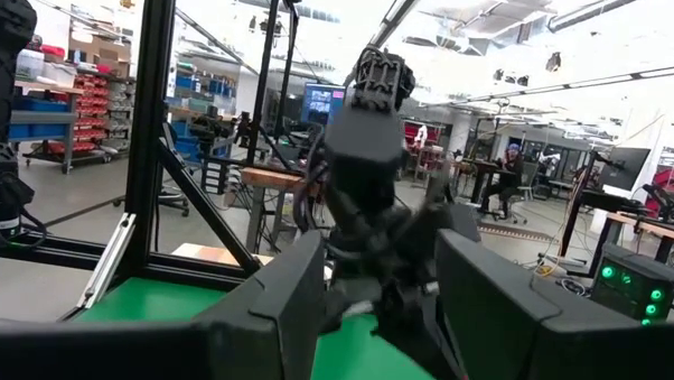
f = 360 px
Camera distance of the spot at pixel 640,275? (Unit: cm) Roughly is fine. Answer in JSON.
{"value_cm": 252}
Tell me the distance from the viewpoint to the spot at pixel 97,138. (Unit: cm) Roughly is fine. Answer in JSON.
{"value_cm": 423}
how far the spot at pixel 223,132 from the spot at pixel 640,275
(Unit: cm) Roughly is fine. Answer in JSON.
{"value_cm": 299}
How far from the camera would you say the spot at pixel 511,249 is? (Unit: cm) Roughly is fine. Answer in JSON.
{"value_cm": 389}
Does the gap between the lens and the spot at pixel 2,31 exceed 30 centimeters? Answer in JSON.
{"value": true}
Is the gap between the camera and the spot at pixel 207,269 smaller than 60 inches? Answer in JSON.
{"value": true}
